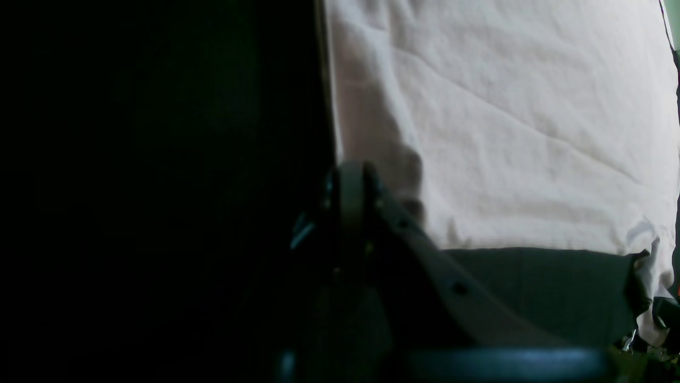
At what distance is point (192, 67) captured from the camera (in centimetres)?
9.3

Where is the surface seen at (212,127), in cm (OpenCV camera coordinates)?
(-4.5, -2.2, 9.7)

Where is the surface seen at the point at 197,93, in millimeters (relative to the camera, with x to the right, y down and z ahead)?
(-49, -33, 94)

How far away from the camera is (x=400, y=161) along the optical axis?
0.459 feet

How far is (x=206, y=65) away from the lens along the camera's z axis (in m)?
0.10

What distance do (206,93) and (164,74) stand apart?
0.01 metres

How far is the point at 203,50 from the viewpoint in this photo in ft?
0.31

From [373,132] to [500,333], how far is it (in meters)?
0.10

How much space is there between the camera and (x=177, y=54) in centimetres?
9.1

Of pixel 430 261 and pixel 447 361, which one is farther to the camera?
pixel 430 261

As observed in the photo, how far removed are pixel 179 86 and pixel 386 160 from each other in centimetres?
8.9

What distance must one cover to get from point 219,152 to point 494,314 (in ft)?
0.30

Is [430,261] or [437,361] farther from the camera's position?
[430,261]

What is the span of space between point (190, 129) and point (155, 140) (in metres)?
0.01

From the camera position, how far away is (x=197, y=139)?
0.310 ft

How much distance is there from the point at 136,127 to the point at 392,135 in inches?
3.91

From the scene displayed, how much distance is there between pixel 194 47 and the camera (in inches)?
3.67

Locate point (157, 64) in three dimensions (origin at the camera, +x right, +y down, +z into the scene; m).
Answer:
(-0.058, -0.040, 0.089)

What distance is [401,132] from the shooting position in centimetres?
13.7

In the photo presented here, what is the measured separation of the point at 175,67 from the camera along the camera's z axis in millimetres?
91
